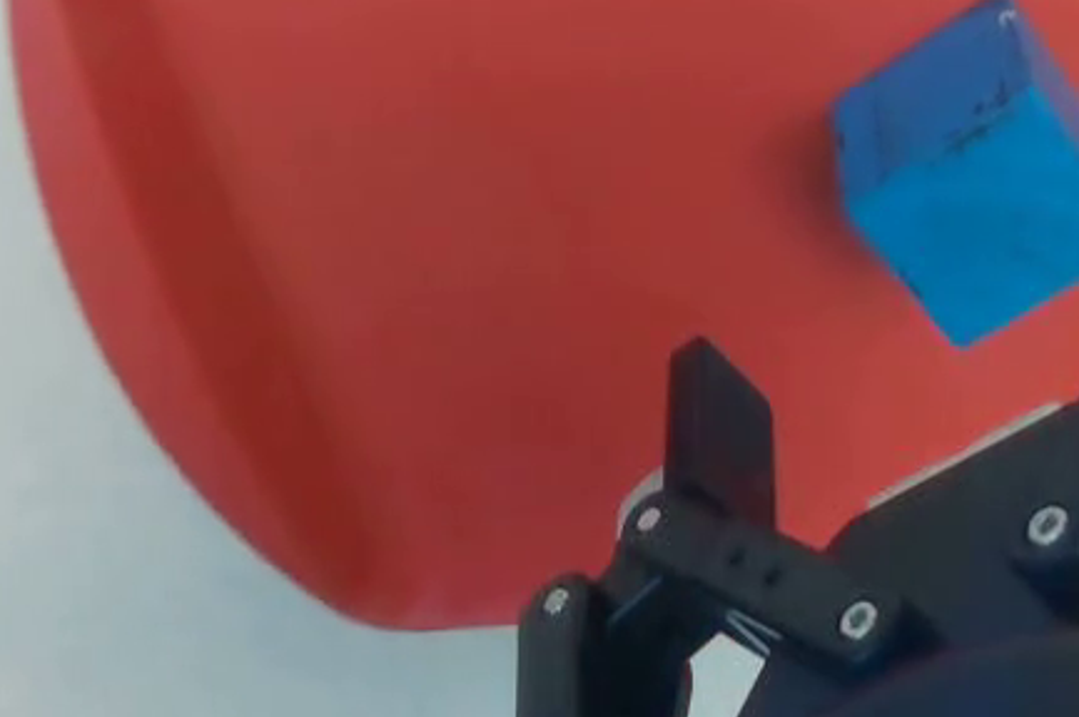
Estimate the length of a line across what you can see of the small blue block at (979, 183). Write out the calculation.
True size ≈ 6.5 cm
Endpoints: (898, 59), (1052, 294)
Size in pixels = √((1052 - 898)² + (294 - 59)²) = 281 px
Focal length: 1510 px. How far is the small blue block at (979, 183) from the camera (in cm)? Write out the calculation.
Depth = focal length × true size / size in pixels = 1510 × 6.5 / 281 = 34.9 cm
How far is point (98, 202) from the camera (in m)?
0.355
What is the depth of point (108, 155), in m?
0.348
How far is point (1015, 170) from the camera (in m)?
0.319
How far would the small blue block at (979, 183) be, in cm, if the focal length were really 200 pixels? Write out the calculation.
Depth = focal length × true size / size in pixels = 200 × 6.5 / 281 = 4.6 cm
